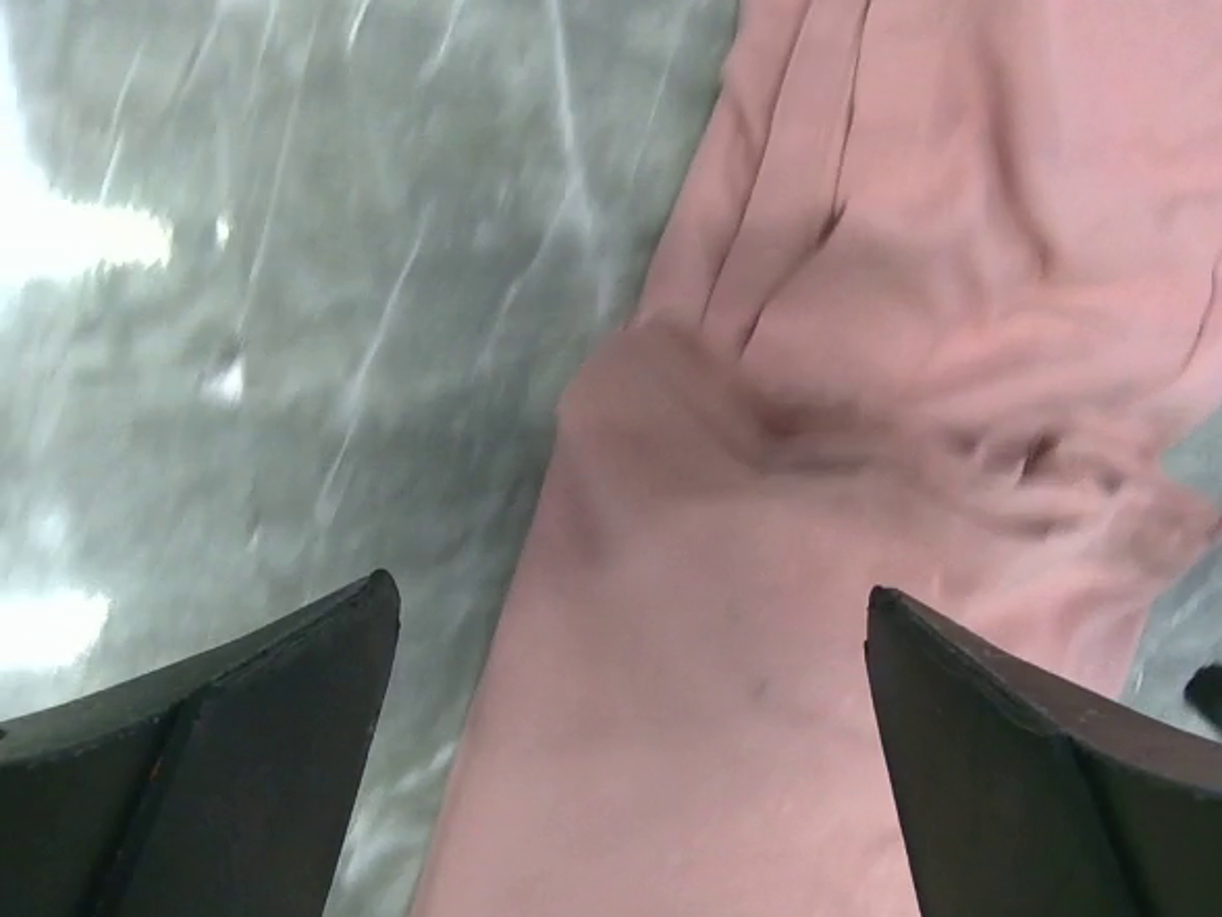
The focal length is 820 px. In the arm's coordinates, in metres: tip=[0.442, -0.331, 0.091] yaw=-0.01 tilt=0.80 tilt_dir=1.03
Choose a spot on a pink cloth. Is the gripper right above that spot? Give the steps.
Pink cloth: at (986, 240)
Spot straight below the gripper: (513, 519)
Gap right in the picture ≈ 0.132 m
Gap up in the picture ≈ 0.074 m
Picture right, in the arm's axes = (cos(yaw), sin(yaw)) = (cos(-0.01), sin(-0.01)) = (1.000, -0.010)
Picture up, in the arm's axes = (-sin(yaw), cos(yaw)) = (0.010, 1.000)
Move = gap right * picture right + gap up * picture up = 0.132 * (1.000, -0.010) + 0.074 * (0.010, 1.000) = (0.133, 0.073) m
Target = tip + move = (0.442, -0.331) + (0.133, 0.073) = (0.575, -0.258) m
Length of the move = sqrt(0.133^2 + 0.073^2) = 0.152 m
Lined up (within 0.02 m)? 0.152 >= 0.02, so no
